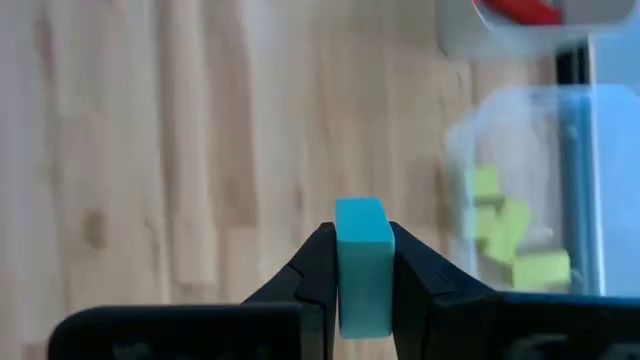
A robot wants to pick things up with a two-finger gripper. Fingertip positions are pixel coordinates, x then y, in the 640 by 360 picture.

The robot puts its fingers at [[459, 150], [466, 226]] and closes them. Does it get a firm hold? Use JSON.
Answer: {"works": false, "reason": "finger_hits_object"}

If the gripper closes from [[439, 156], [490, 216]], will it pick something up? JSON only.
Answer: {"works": false, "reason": "finger_hits_object"}

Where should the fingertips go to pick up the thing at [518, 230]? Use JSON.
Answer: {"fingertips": [[451, 245], [508, 181]]}

